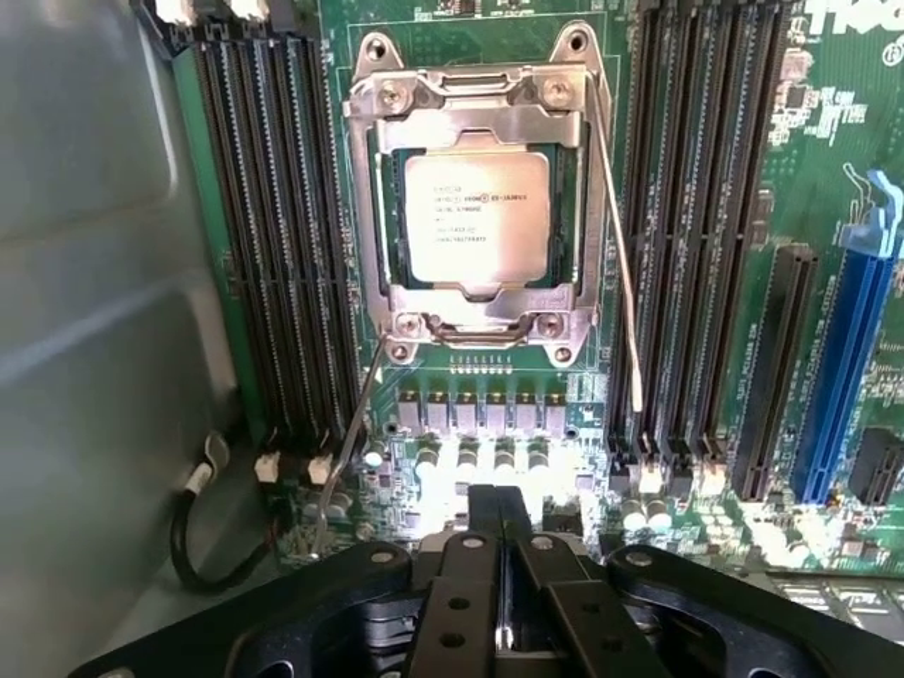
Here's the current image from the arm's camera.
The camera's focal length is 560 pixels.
Prompt: Would the cpu make it through a 3.1 centimetres-wide passage?
(A) No (B) Yes
Response: A

